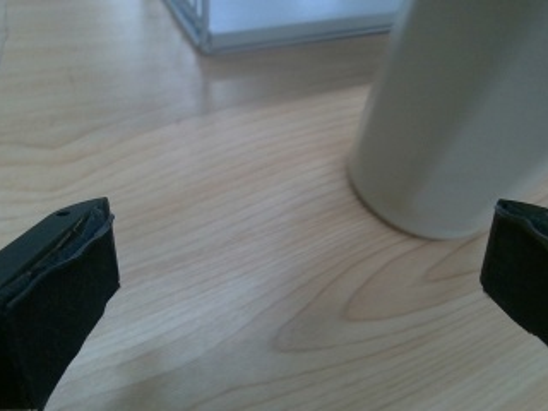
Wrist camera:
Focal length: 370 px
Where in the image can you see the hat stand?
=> No hat stand in view, so I can't say.
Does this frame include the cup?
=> Yep.
